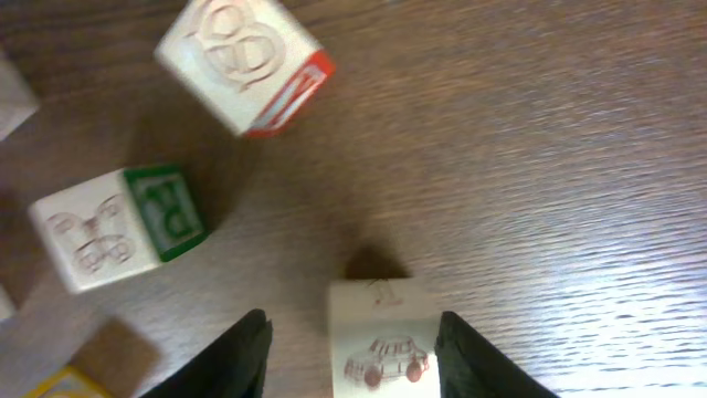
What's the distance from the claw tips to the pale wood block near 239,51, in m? My estimate: 0.077m.
